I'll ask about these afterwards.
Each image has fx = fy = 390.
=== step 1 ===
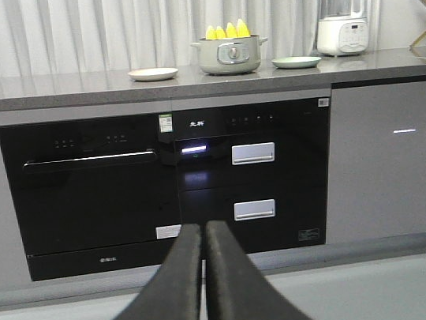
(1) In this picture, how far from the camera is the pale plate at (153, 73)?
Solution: Maybe 157 cm.
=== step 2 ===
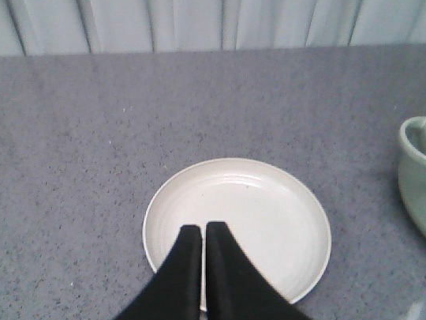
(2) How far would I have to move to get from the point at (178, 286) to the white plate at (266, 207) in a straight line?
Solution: I get 39 cm.
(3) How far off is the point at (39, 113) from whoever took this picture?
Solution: It's roughly 60 cm from the lens.
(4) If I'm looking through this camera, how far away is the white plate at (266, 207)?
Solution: 46 cm.
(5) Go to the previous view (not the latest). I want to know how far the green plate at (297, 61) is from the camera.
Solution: It's 154 cm away.
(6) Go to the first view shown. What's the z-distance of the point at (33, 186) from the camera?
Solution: Somewhere near 136 cm.
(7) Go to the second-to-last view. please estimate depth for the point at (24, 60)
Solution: It's about 182 cm away.
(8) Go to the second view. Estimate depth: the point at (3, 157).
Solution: It's about 53 cm away.
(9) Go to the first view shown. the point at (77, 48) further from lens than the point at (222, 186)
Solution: Yes
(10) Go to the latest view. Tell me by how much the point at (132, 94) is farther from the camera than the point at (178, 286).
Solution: I'd say 55 cm.
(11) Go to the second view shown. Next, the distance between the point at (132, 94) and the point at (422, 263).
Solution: Estimated: 46 cm.
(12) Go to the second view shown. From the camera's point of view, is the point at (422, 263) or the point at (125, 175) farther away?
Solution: Farther: the point at (125, 175)
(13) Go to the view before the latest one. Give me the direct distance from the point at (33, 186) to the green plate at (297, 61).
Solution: It comes to 108 cm.
